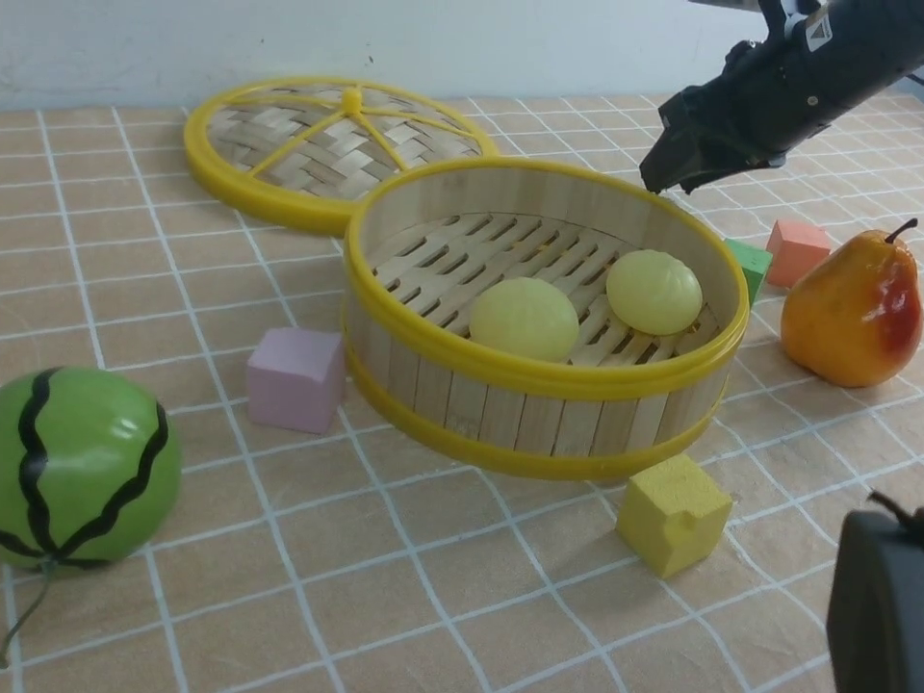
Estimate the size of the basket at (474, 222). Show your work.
True size ≈ 19.7 cm
Edges: (346, 264), (727, 373)
Size in pixels = √((727 - 346)² + (373 - 264)²) = 396 px
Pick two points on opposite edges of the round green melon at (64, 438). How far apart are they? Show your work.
True size ≈ 7.1 cm
Edges: (64, 367), (64, 568)
Size in pixels = 568 - 367 = 201 px
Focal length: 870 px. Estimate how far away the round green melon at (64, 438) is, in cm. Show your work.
Depth = focal length · true size / size in pixels = 870 · 7.1 / 201 = 30.7 cm
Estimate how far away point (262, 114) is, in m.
0.618
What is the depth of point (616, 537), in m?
0.404
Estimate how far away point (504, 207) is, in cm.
56.5
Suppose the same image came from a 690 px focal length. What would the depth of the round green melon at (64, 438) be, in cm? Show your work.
Depth = focal length · true size / size in pixels = 690 · 7.1 / 201 = 24.4 cm
